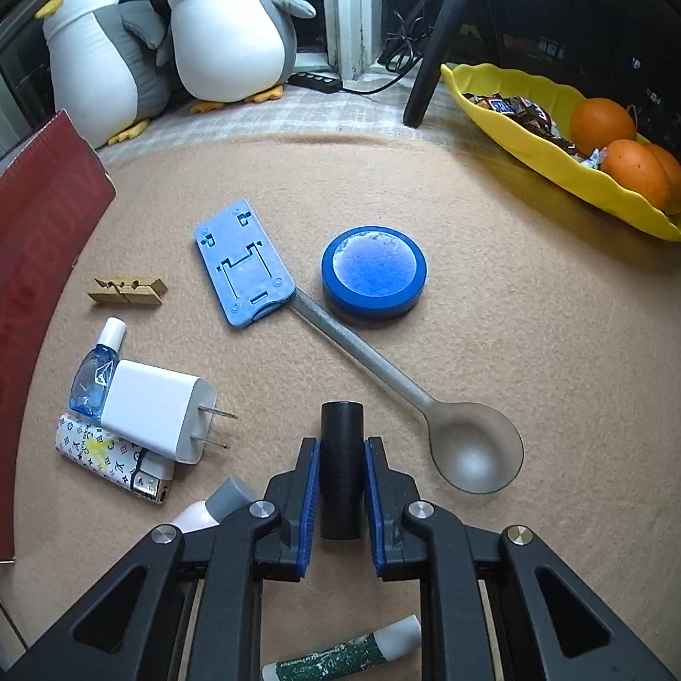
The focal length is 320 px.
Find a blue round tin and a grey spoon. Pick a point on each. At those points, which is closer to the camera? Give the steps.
Blue round tin: pixel (373, 273), depth: about 14.2 cm
Grey spoon: pixel (476, 450), depth: about 12.0 cm
Depths: 12.0 < 14.2
Closer to the camera: grey spoon
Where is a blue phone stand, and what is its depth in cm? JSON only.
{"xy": [242, 271], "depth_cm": 15.3}
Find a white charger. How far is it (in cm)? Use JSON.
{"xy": [156, 412], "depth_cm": 11.4}
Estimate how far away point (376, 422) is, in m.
0.133
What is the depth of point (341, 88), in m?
0.242
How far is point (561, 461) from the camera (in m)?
0.122
